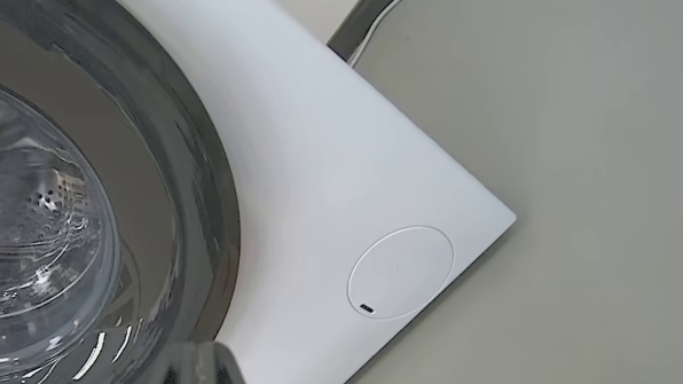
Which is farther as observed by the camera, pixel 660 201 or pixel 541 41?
pixel 541 41

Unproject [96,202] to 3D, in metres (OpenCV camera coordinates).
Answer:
(-0.220, 0.004, 0.498)

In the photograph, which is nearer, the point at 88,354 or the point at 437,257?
the point at 88,354

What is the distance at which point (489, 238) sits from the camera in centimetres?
70.1

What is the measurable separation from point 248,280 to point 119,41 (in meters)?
0.27

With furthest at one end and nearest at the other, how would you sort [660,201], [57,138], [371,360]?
[371,360], [660,201], [57,138]

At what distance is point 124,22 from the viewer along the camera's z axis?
1.475ft

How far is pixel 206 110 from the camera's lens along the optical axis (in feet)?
1.66

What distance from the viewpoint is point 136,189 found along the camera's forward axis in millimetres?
485

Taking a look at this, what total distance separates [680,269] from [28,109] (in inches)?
21.69

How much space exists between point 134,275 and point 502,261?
1.287ft

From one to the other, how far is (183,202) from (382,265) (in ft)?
0.84

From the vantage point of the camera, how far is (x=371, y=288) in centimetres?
67.0

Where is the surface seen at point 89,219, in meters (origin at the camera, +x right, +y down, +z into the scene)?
(-0.237, 0.021, 0.516)

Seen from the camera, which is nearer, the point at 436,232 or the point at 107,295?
the point at 107,295

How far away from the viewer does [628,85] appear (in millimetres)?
660

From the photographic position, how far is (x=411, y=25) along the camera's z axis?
3.255 feet

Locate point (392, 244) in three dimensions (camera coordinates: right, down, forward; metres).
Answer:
(0.054, 0.059, 0.659)

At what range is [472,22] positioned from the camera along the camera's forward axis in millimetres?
883

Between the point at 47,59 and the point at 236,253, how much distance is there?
242mm

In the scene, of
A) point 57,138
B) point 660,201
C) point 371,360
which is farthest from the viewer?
point 371,360

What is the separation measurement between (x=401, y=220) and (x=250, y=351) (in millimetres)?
217

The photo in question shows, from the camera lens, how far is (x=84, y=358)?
1.767 feet
